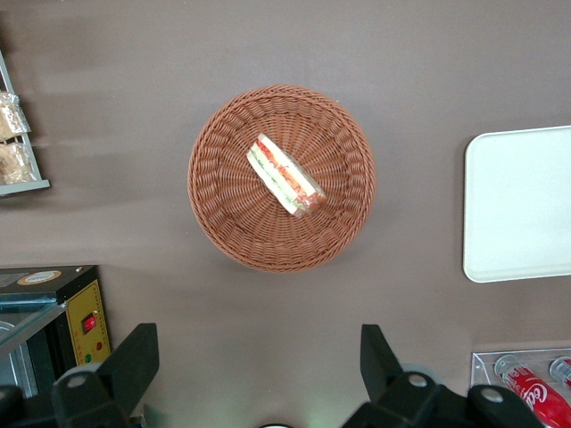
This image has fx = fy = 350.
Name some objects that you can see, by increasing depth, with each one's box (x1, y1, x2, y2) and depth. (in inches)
- plastic-wrapped bread: [247, 134, 327, 218], 18.8 in
- black and yellow machine: [0, 266, 111, 397], 20.2 in
- light gray rack: [0, 52, 50, 196], 21.3 in
- red soda bottle: [494, 355, 571, 428], 21.7 in
- plastic-wrapped bread: [0, 143, 37, 185], 21.8 in
- round wicker basket: [188, 85, 376, 272], 23.3 in
- white rectangular tray: [464, 126, 571, 283], 23.4 in

